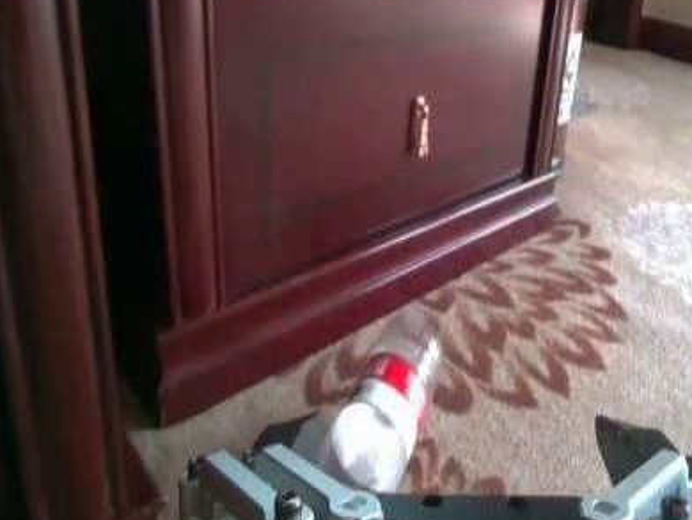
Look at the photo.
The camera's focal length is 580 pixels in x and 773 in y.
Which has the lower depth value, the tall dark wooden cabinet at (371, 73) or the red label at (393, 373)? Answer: The red label
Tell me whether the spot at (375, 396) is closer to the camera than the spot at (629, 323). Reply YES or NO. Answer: YES
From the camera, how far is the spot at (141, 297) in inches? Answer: 21.5 in
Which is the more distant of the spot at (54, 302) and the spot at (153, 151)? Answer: The spot at (153, 151)
